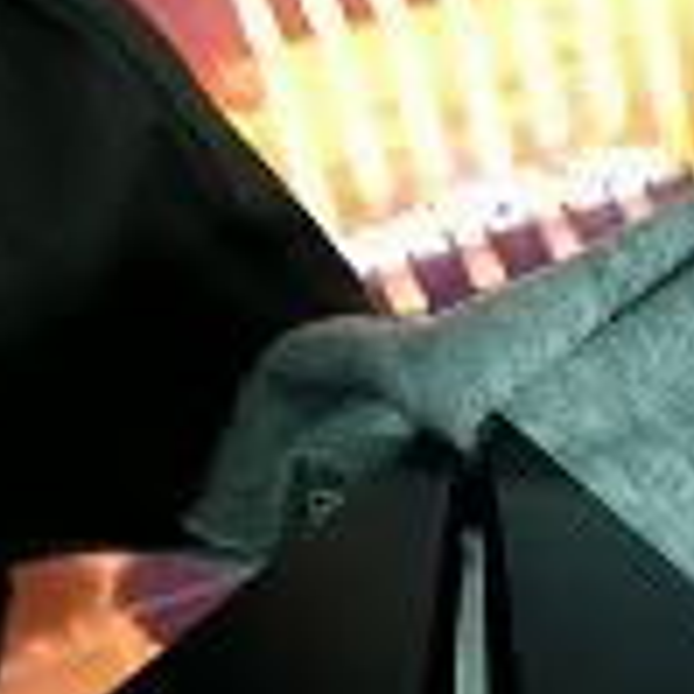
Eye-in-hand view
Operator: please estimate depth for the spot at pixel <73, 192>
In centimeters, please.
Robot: 24.5 centimeters
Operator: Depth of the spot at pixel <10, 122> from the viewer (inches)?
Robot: 9.4 inches
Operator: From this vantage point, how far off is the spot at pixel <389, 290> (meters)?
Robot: 0.285 meters
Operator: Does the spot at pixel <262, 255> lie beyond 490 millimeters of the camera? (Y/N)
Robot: N
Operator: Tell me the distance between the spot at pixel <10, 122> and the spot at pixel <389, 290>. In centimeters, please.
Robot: 7.5 centimeters
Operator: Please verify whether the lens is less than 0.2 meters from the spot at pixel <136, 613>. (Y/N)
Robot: N
